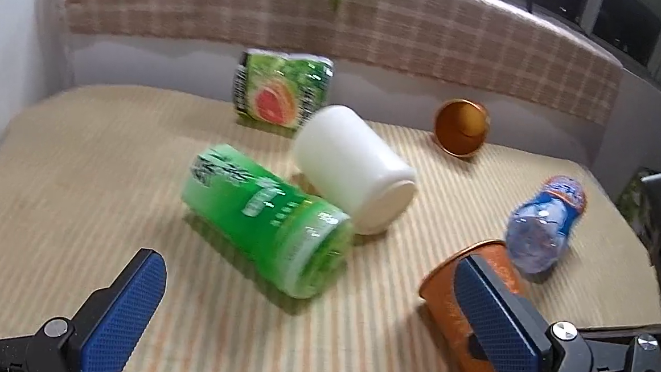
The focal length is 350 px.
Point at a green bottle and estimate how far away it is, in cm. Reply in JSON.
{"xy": [268, 228], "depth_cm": 20.9}
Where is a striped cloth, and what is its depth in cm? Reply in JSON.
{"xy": [203, 365], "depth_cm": 17.9}
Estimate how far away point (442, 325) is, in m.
0.21
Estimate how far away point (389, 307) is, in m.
0.24
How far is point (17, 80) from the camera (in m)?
0.34
